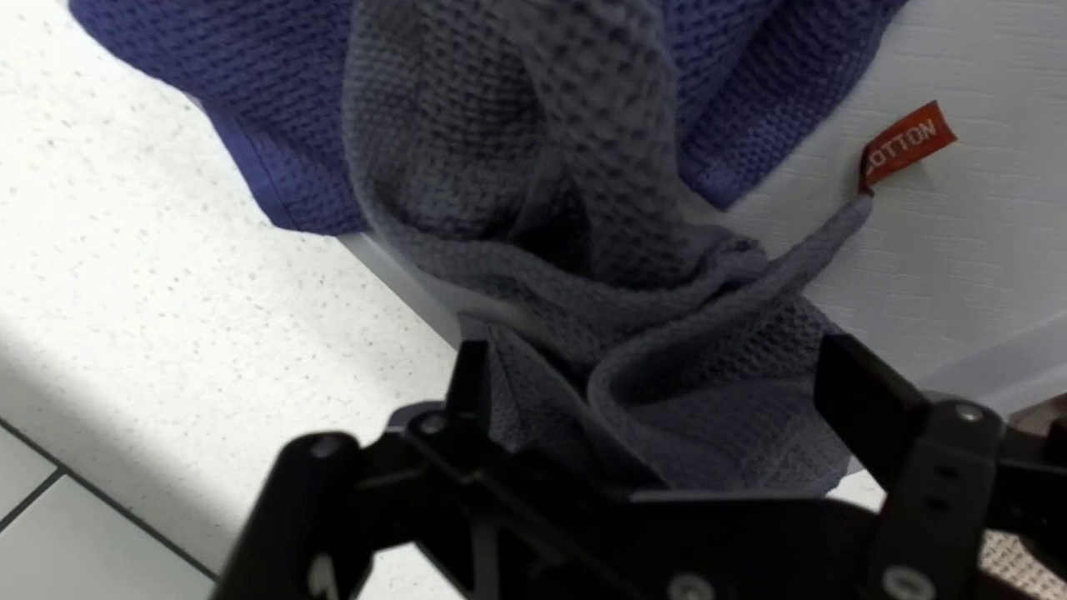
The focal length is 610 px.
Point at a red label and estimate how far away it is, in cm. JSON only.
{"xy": [909, 143], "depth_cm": 18.3}
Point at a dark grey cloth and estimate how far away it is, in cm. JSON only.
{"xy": [617, 183], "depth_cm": 13.2}
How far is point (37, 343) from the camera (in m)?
0.32
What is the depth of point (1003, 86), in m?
0.18
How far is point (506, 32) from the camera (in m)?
0.13
